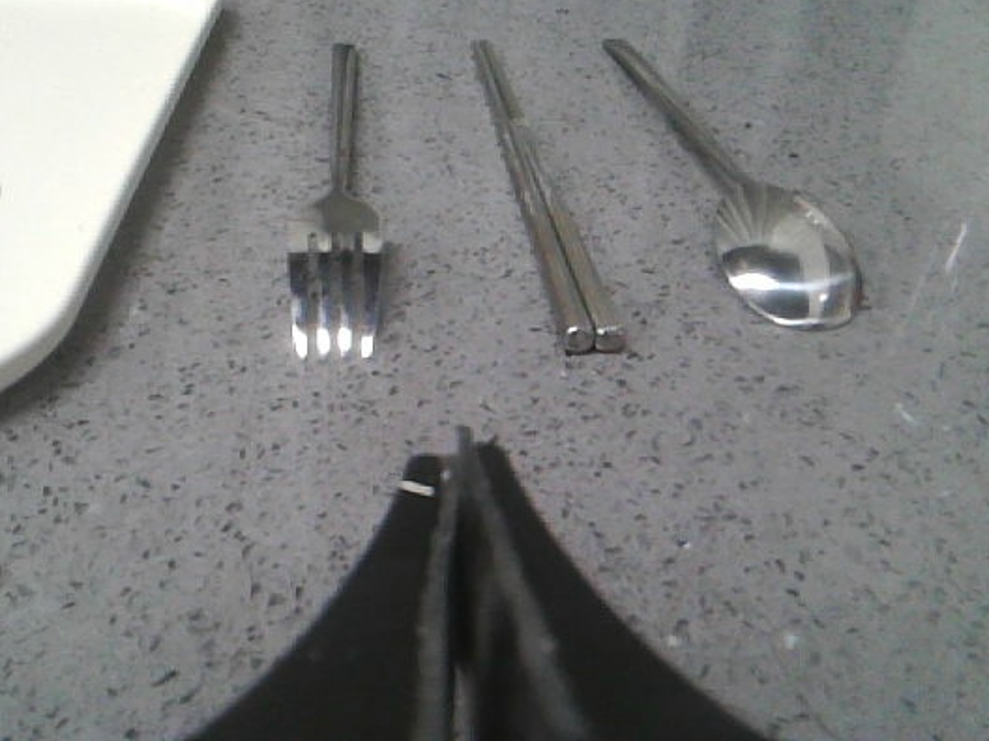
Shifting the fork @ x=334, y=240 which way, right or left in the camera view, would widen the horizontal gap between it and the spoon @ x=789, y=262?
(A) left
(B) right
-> A
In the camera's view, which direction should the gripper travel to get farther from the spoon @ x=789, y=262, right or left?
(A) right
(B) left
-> B
